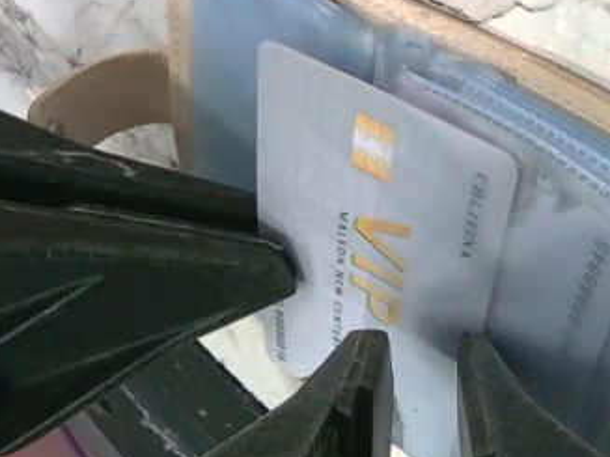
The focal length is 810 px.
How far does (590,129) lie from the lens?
114 mm

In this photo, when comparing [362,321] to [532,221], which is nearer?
[532,221]

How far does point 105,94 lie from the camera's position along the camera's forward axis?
0.206 m

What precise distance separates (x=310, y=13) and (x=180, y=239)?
0.050 meters

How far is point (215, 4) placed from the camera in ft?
0.590

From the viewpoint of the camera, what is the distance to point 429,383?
0.162 meters

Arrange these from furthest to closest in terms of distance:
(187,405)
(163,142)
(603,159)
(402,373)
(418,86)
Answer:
1. (187,405)
2. (163,142)
3. (402,373)
4. (418,86)
5. (603,159)

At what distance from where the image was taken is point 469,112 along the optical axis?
0.130 meters

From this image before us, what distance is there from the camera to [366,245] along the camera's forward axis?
0.515ft

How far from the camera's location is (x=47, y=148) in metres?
0.168

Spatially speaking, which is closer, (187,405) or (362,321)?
(362,321)

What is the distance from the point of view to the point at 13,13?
30.1 centimetres

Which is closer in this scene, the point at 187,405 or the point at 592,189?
the point at 592,189

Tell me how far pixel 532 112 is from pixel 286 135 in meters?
0.057

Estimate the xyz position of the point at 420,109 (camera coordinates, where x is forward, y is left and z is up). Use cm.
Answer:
(13.6, -2.0, 2.0)

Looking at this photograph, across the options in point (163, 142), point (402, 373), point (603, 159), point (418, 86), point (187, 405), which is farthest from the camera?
point (187, 405)

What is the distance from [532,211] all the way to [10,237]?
9.2 cm

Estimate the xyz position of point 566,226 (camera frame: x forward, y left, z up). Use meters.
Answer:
(0.119, -0.040, 0.000)

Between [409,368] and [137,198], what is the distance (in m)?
0.064

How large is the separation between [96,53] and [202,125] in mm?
74

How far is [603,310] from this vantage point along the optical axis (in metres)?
0.119

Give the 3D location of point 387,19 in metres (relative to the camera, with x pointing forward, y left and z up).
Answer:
(0.142, -0.015, 0.036)
